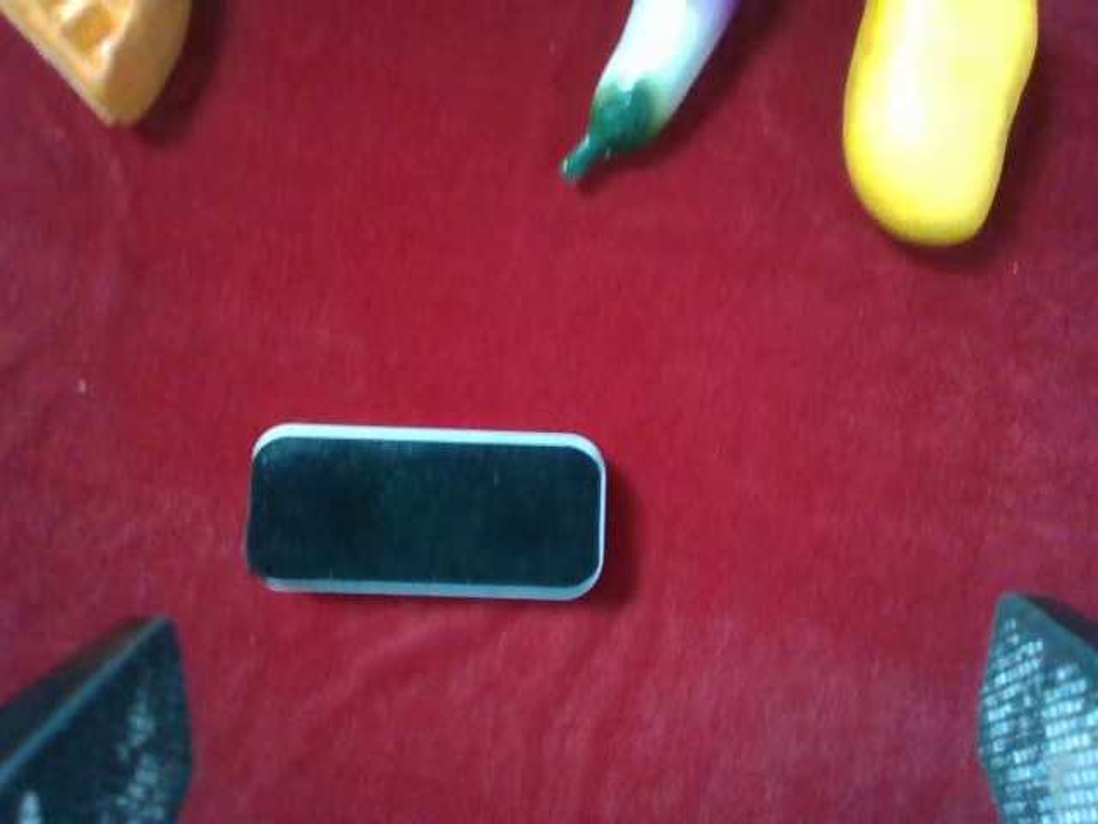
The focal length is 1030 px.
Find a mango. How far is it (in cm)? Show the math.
Position in the image: (939, 67)
Endpoints: (847, 90), (1010, 131)
Span in pixels = √((1010 - 847)² + (131 - 90)²) = 168 px
True span ≈ 5.9 cm
Depth = focal length · true span / span in pixels = 1030 · 5.9 / 168 = 36.2 cm
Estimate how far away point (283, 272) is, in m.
0.404
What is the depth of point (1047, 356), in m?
0.405
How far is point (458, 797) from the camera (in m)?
0.388
